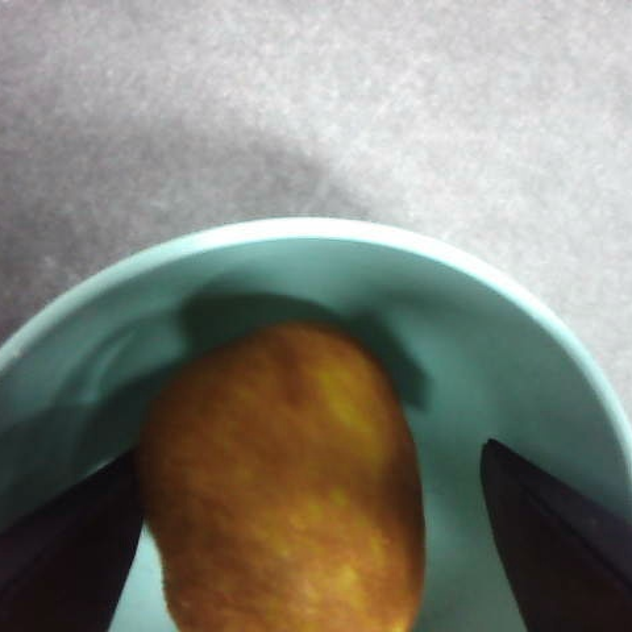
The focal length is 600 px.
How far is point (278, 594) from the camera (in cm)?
9.6
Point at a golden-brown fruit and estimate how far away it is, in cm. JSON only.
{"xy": [279, 474], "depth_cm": 9.9}
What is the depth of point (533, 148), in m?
0.162
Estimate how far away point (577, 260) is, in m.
0.167
